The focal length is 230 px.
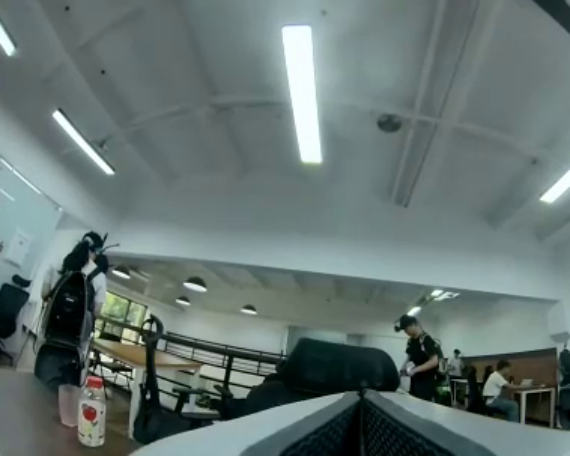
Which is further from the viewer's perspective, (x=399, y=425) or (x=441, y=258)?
(x=441, y=258)

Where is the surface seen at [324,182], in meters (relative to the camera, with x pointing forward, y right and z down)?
(3.013, 0.496, -0.603)

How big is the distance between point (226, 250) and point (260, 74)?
6.628ft

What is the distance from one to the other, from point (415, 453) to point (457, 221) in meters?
3.27

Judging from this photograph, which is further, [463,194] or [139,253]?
[139,253]

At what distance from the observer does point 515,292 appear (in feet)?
6.07

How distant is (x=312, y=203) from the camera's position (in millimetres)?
2980

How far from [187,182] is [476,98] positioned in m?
3.81

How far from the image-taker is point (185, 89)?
227.3 cm

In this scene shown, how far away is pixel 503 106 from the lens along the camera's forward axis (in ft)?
4.54

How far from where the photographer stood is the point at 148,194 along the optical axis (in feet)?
12.49

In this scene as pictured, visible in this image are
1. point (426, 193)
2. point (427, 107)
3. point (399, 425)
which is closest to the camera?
point (399, 425)

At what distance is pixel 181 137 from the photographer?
2887 mm

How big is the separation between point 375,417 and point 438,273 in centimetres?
284.6

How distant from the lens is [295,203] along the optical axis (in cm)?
303.3

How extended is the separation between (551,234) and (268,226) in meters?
3.99

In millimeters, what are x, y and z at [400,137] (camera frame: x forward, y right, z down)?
(2098, 1110, -967)

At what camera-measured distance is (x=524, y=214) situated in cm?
199.6

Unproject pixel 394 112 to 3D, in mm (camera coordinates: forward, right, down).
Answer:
(1848, 915, -1090)

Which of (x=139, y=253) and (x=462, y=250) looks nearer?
(x=462, y=250)

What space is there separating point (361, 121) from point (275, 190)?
1.46 metres

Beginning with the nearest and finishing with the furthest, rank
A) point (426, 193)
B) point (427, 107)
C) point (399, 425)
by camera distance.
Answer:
point (399, 425), point (427, 107), point (426, 193)

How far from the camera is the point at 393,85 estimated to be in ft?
5.57
